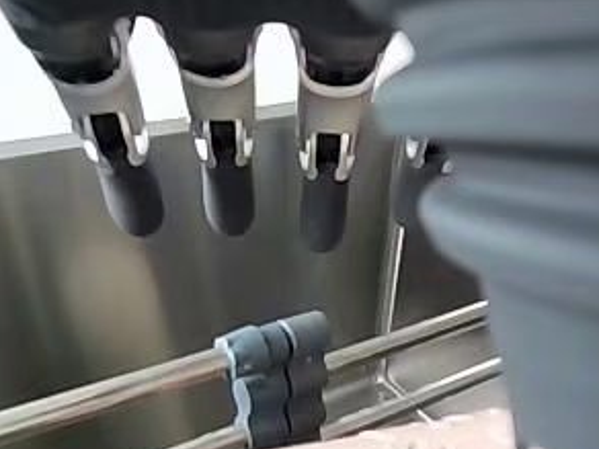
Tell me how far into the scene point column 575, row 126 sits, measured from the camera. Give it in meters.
0.046 meters
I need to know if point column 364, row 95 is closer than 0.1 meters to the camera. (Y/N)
N
